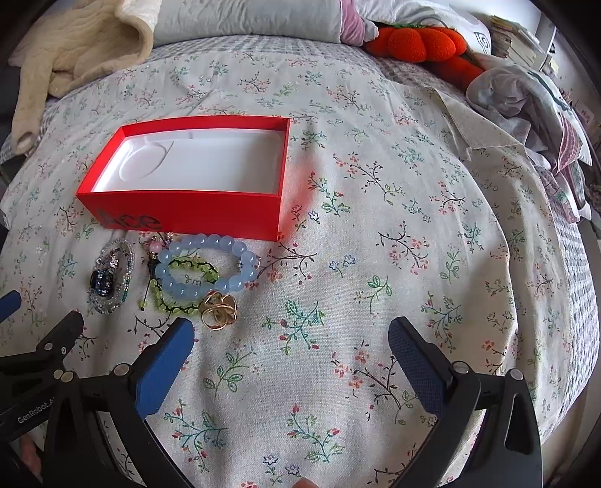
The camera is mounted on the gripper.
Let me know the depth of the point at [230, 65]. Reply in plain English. The distance from the camera to the point at [230, 65] is 31.2 cm.
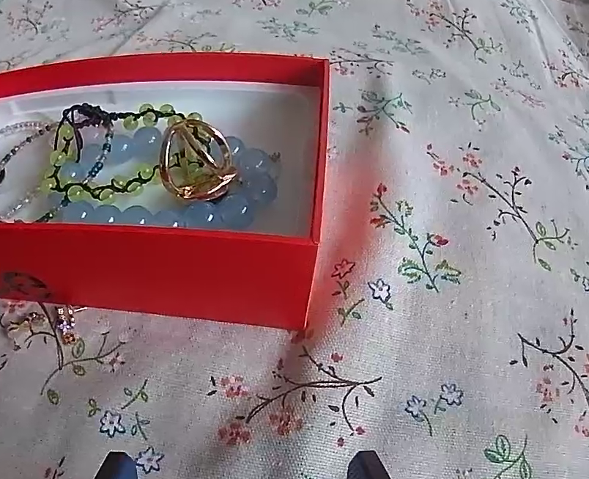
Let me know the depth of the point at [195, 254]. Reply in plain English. The distance from the camera to the point at [195, 254] is 13.0 cm.
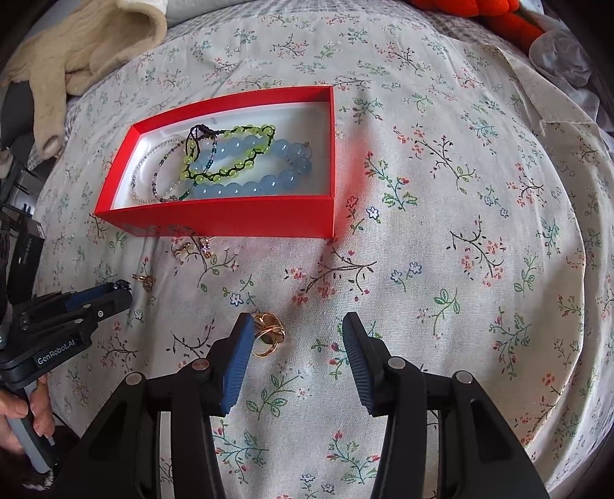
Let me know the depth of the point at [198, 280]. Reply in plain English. The distance from the camera to the point at [198, 280] is 16.4 cm.
